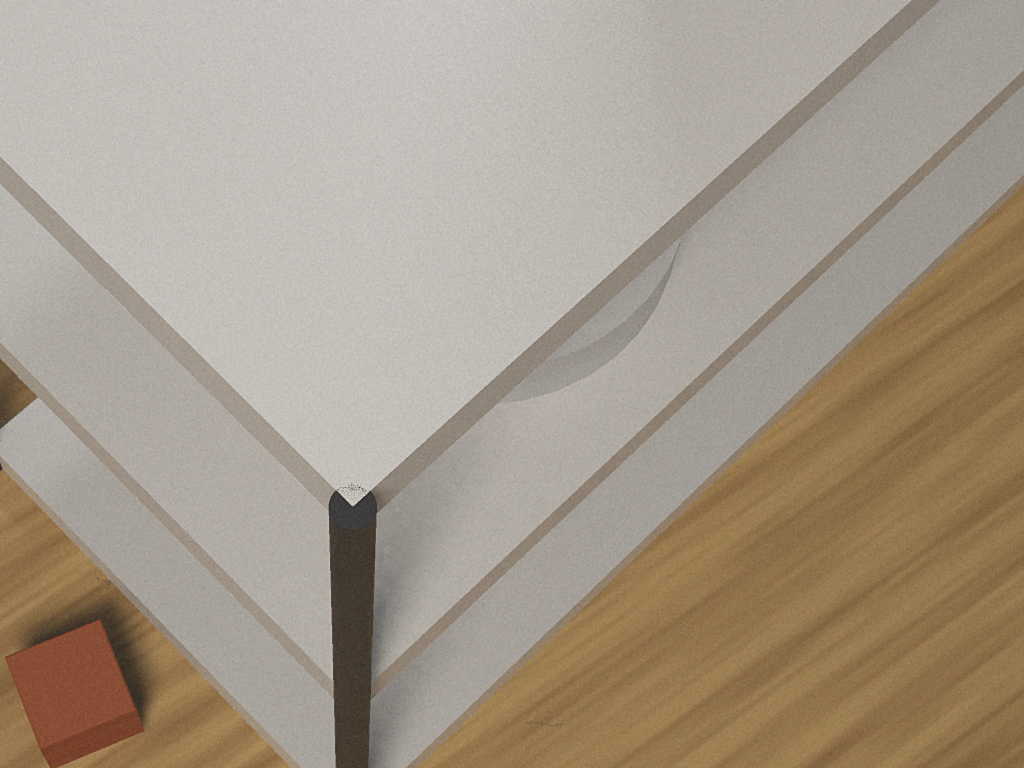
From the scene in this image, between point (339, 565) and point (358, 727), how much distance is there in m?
0.133

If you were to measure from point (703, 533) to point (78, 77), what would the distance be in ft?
1.157

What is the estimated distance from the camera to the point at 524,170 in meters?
0.457

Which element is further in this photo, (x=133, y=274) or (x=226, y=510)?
(x=226, y=510)

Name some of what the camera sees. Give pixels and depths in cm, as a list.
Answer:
- block (74,694): 69.9 cm

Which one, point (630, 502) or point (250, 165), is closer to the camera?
point (250, 165)

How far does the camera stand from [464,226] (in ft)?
1.482

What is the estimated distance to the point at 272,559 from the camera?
578 mm

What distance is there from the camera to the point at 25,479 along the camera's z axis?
0.736 m

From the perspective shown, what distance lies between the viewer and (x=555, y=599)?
0.733m

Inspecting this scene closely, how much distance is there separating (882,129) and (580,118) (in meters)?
0.191

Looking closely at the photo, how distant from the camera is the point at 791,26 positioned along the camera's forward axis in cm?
47.2

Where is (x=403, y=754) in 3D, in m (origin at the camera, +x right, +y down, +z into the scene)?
(-0.032, 0.111, 0.712)

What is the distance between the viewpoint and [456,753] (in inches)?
28.76

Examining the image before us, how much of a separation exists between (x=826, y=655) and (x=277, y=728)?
0.174m

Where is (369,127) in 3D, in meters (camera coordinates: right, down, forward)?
(-0.027, -0.049, 0.458)

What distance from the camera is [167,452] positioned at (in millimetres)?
587

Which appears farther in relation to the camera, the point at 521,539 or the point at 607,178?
the point at 521,539
